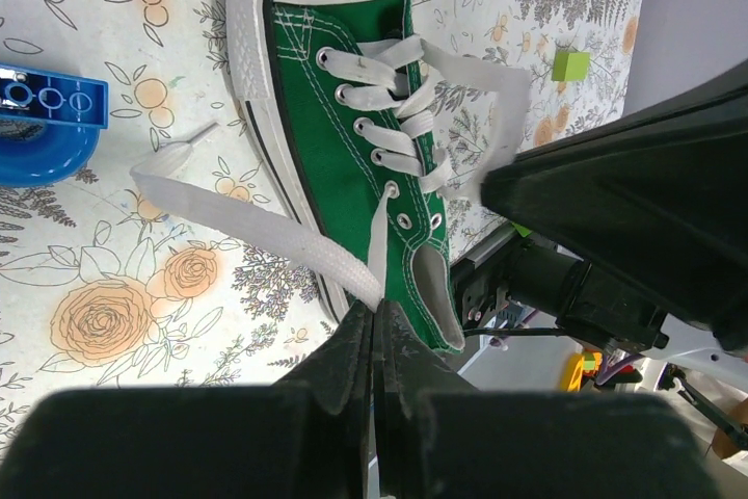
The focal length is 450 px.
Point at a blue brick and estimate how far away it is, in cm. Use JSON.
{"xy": [16, 115], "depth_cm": 13.5}
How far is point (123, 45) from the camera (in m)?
0.167
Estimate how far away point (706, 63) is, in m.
0.532
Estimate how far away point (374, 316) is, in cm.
12.3
